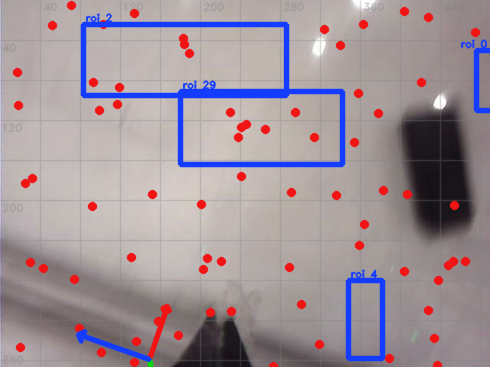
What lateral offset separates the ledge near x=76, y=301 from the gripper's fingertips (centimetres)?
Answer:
17.8 centimeters to the left
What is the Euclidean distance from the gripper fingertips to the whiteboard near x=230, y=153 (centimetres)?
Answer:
19.1 centimeters
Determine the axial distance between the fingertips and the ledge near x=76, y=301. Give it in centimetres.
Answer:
12.0 centimeters
